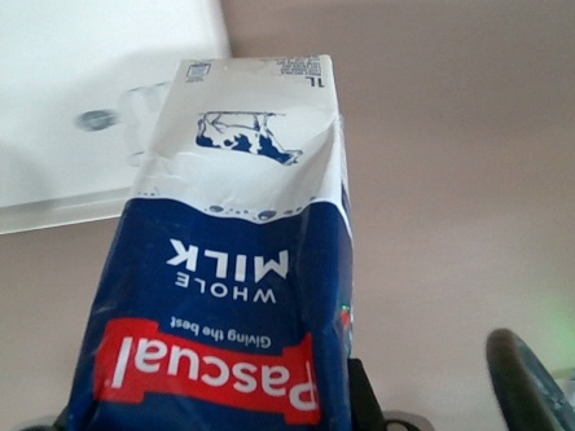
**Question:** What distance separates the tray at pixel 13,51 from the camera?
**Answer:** ~318 mm

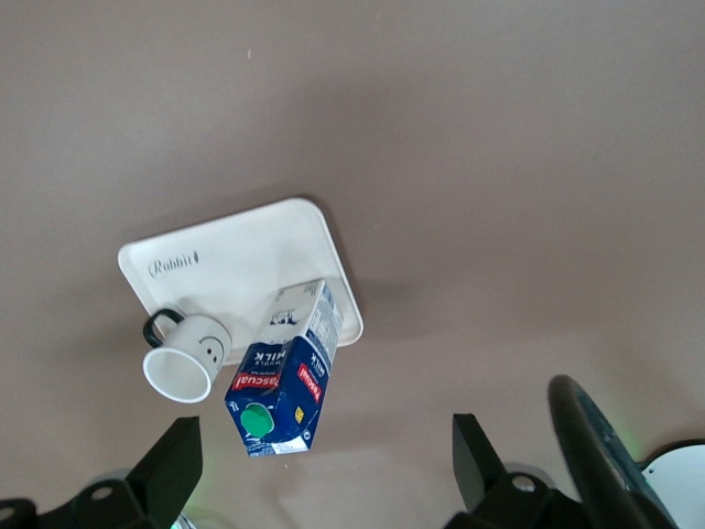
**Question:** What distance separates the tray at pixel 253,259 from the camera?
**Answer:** ~563 mm

